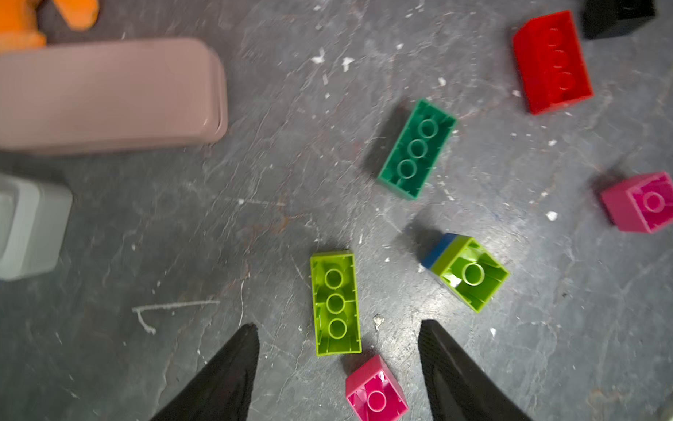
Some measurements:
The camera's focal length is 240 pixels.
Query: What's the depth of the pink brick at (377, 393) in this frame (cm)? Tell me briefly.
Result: Close to 17.5 centimeters.
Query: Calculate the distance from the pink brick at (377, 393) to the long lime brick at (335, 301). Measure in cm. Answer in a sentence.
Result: It's about 6.4 centimeters.
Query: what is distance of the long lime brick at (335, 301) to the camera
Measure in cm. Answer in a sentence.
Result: I'd say 18.0 centimeters.
